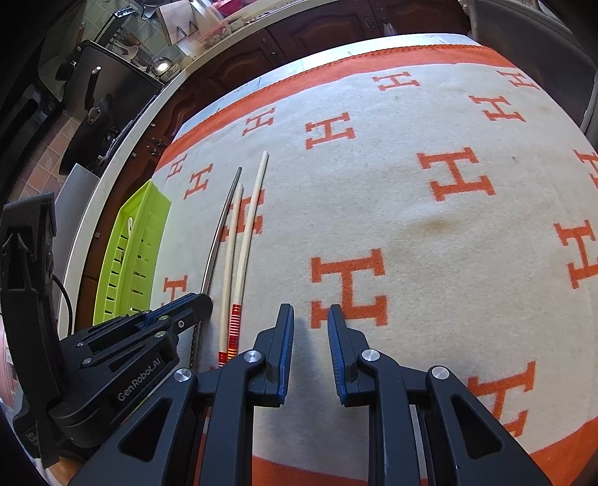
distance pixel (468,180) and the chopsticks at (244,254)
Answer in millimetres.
173
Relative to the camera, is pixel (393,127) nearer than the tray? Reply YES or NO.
YES
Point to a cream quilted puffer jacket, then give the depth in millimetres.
not found
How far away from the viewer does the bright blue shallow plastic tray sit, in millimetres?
not visible
